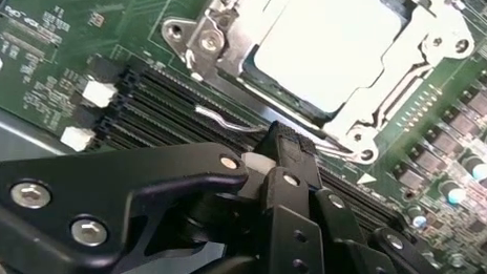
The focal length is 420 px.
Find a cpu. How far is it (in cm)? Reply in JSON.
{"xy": [337, 28], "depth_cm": 14.8}
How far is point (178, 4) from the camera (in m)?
0.149
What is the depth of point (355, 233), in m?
0.115
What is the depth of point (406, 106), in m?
0.173
